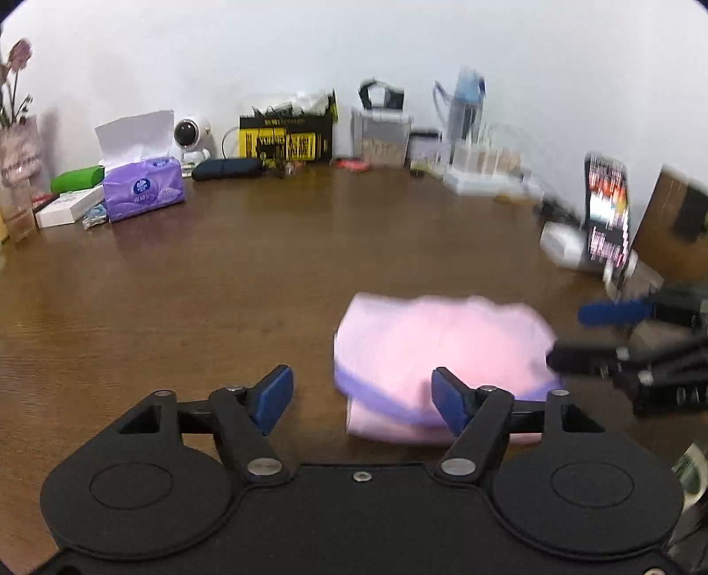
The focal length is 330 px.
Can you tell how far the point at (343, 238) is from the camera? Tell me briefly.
Looking through the camera, the point at (343, 238) is about 0.389 metres away.
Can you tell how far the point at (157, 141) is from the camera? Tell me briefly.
Looking through the camera, the point at (157, 141) is about 0.417 metres away.
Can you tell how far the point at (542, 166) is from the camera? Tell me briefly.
Looking through the camera, the point at (542, 166) is about 0.821 metres away.
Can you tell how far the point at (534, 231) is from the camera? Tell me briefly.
Looking through the camera, the point at (534, 231) is about 0.468 metres away.
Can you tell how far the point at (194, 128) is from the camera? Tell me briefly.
Looking through the camera, the point at (194, 128) is about 0.560 metres away.
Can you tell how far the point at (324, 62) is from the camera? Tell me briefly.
Looking through the camera, the point at (324, 62) is about 0.597 metres away.
